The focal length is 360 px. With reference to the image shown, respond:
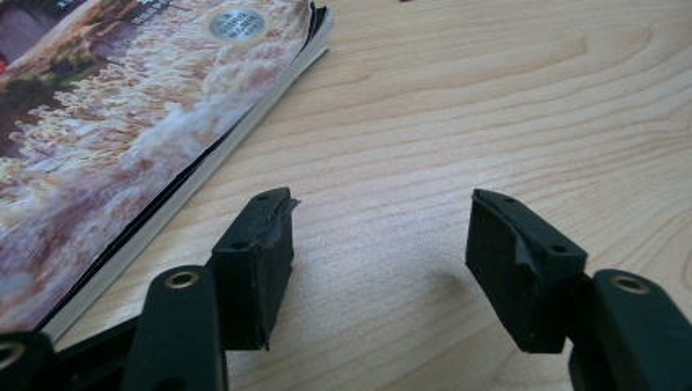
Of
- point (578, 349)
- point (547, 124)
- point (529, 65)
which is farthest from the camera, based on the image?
point (529, 65)

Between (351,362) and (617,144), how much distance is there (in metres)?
0.15

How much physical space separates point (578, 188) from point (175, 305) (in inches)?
5.61

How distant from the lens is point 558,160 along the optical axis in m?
0.14

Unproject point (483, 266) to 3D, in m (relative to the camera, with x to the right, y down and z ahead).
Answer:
(0.034, 0.017, 0.088)

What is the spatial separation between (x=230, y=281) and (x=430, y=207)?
0.08 meters

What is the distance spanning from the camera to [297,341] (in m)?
0.10

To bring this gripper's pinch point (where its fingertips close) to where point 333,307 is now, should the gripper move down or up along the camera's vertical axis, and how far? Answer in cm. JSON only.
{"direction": "down", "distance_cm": 2.5}

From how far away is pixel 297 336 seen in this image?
9.7 cm

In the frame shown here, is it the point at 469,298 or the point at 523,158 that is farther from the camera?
the point at 523,158

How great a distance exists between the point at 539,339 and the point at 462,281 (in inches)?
1.61

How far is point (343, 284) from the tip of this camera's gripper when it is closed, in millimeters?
23

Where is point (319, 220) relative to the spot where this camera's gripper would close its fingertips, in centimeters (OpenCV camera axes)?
(-1.9, 0.1, 0.5)

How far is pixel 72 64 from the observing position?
13.8cm

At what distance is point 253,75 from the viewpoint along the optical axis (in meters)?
0.14

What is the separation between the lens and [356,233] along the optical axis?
0.382 feet

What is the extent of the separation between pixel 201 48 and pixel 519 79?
0.15 m

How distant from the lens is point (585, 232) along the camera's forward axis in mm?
124

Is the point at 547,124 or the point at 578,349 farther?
the point at 547,124

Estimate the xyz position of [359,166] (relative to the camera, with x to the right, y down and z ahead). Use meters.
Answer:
(0.005, -0.011, 0.133)

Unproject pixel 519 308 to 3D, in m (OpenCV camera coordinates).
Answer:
(0.035, 0.023, 0.072)

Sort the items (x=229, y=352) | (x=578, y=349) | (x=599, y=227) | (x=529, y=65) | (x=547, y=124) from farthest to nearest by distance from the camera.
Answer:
(x=529, y=65) > (x=547, y=124) > (x=599, y=227) > (x=229, y=352) > (x=578, y=349)

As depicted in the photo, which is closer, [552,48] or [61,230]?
[61,230]

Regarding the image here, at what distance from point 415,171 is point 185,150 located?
0.08m

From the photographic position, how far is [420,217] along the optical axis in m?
0.12

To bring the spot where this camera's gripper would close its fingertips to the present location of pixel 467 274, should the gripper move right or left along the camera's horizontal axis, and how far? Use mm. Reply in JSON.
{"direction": "right", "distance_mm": 29}

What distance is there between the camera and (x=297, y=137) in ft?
0.46
